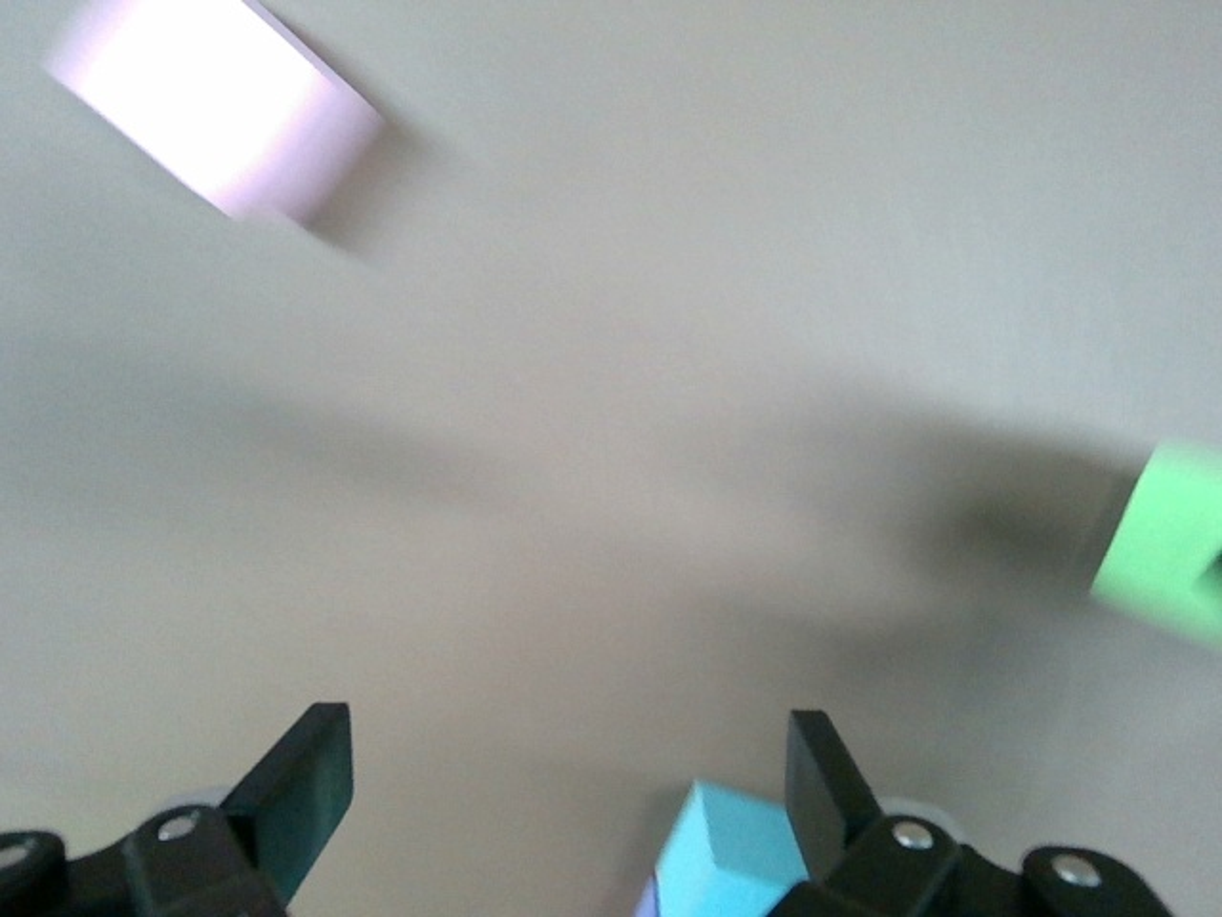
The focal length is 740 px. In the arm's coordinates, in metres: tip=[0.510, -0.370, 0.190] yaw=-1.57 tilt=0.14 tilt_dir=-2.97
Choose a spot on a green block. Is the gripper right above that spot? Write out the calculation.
Green block: pixel (1165, 541)
Spot straight below the gripper: (585, 507)
Gap right in the picture: about 0.226 m
Gap up in the picture: about 0.002 m
Picture right, in the arm's axes = (cos(yaw), sin(yaw)) = (cos(-1.57), sin(-1.57)) = (0.001, -1.000)
Picture up, in the arm's axes = (-sin(yaw), cos(yaw)) = (1.000, 0.001)
Move = gap right * picture right + gap up * picture up = 0.226 * (0.001, -1.000) + 0.002 * (1.000, 0.001) = (0.002, -0.226) m
Target = tip + move = (0.510, -0.370) + (0.002, -0.226) = (0.512, -0.596) m
Distance to move = sqrt(0.002^2 + (-0.226)^2) = 0.226 m
Lined up (within 0.02 m)? 0.226 >= 0.02, so no
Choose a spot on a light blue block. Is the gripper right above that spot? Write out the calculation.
Light blue block: pixel (736, 853)
Spot straight below the gripper: (585, 507)
Gap right in the picture: about 0.067 m
Gap up in the picture: about -0.157 m
Picture right, in the arm's axes = (cos(yaw), sin(yaw)) = (cos(-1.57), sin(-1.57)) = (0.001, -1.000)
Picture up, in the arm's axes = (-sin(yaw), cos(yaw)) = (1.000, 0.001)
Move = gap right * picture right + gap up * picture up = 0.067 * (0.001, -1.000) + (-0.157) * (1.000, 0.001) = (-0.157, -0.067) m
Target = tip + move = (0.510, -0.370) + (-0.157, -0.067) = (0.353, -0.437) m
Distance to move = sqrt((-0.157)^2 + (-0.067)^2) = 0.171 m
Lined up (within 0.02 m)? 0.171 >= 0.02, so no
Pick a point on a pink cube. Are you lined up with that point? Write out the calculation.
Pink cube: pixel (216, 106)
Spot straight below the gripper: (585, 507)
Gap right in the picture: about -0.119 m
Gap up in the picture: about 0.163 m
Picture right, in the arm's axes = (cos(yaw), sin(yaw)) = (cos(-1.57), sin(-1.57)) = (0.001, -1.000)
Picture up, in the arm's axes = (-sin(yaw), cos(yaw)) = (1.000, 0.001)
Move = gap right * picture right + gap up * picture up = -0.119 * (0.001, -1.000) + 0.163 * (1.000, 0.001) = (0.163, 0.119) m
Target = tip + move = (0.510, -0.370) + (0.163, 0.119) = (0.673, -0.251) m
Distance to move = sqrt(0.163^2 + 0.119^2) = 0.202 m
Lined up (within 0.02 m)? 0.202 >= 0.02, so no
